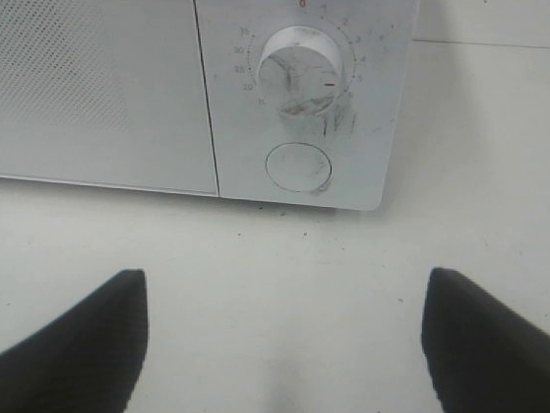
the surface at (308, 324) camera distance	25 centimeters
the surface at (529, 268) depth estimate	27 centimeters
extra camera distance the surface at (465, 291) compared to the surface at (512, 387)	2 centimeters
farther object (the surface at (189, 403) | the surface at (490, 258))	the surface at (490, 258)
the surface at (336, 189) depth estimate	27 centimeters
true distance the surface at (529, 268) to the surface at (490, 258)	2 centimeters
